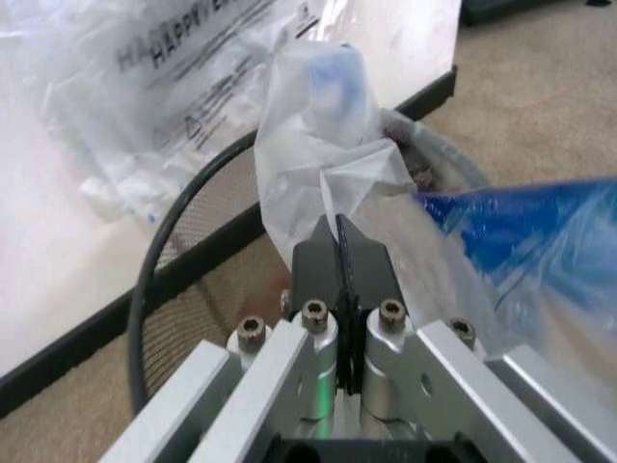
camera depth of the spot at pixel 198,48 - 33 centimeters
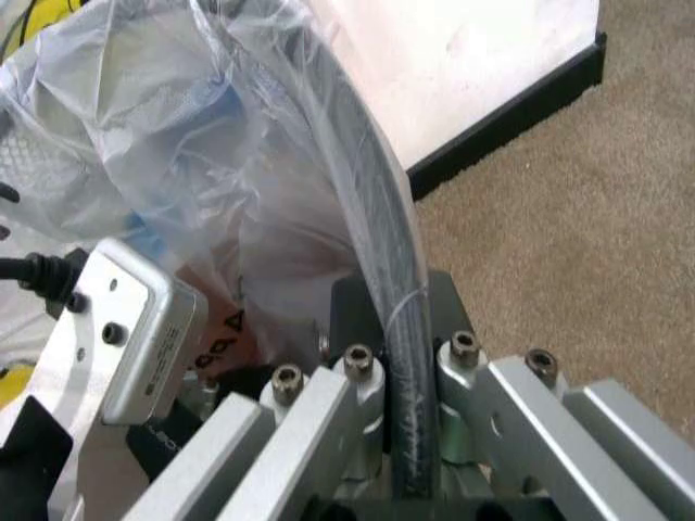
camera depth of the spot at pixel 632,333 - 35 centimeters
